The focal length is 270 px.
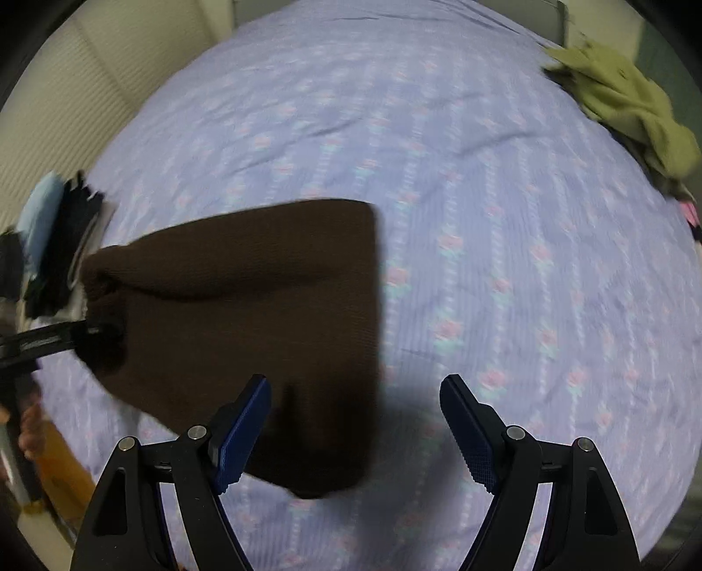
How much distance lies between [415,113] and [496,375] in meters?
0.34

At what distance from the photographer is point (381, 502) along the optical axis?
0.18m

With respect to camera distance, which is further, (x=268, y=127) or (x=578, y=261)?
(x=268, y=127)

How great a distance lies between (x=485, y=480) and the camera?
6.4cm

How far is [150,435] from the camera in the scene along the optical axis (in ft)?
0.72

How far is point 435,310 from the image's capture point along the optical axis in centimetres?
22.5

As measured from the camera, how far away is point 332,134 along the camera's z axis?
0.30 meters

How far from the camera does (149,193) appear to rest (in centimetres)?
32.9

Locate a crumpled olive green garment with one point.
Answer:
(627, 101)

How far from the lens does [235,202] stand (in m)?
0.28

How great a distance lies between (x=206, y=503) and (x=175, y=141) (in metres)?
0.57

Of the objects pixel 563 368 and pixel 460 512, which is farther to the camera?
pixel 563 368

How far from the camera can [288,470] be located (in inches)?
6.32

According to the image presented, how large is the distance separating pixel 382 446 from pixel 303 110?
43.4cm

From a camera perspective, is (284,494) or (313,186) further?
(313,186)

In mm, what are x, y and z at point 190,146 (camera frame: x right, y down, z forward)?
(-282, -267, 346)

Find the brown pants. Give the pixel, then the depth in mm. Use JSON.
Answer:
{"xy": [246, 316], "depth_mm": 182}

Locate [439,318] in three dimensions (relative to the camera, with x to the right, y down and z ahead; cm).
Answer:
(7.2, 1.3, 22.4)

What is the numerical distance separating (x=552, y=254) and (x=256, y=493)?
0.38 metres
